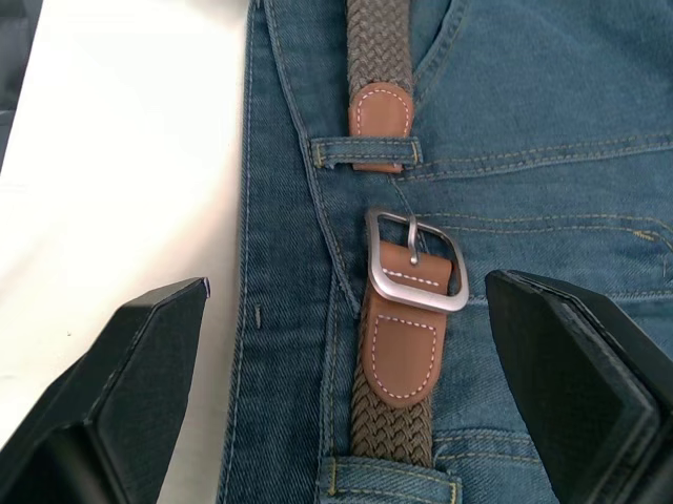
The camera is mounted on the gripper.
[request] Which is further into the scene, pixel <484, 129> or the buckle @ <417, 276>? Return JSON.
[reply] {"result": "pixel <484, 129>"}
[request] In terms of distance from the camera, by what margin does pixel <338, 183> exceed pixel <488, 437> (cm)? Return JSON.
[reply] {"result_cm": 2.2}
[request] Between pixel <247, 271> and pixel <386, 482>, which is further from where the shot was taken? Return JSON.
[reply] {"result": "pixel <247, 271>"}
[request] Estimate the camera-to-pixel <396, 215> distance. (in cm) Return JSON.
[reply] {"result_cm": 14.4}
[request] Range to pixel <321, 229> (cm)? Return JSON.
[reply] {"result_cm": 14.5}
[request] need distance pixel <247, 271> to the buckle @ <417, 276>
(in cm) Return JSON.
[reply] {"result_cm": 5.5}
